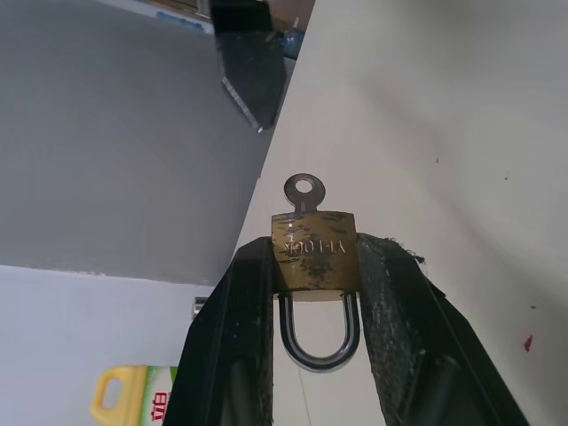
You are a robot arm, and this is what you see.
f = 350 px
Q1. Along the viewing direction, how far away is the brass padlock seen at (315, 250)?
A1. 9.1 centimeters, roughly.

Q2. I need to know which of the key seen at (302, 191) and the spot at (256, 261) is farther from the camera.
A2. The more distant is the key seen at (302, 191).

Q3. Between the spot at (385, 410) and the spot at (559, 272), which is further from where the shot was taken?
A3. The spot at (559, 272), by depth.

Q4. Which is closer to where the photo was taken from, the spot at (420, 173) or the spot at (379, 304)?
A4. The spot at (379, 304).

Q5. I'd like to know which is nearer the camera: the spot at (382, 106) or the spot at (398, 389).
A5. The spot at (398, 389) is nearer the lens.

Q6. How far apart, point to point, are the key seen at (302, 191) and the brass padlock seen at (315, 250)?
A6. 2.8 centimeters or so.

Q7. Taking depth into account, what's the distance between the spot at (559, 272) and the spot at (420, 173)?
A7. Approximately 10.5 centimeters.

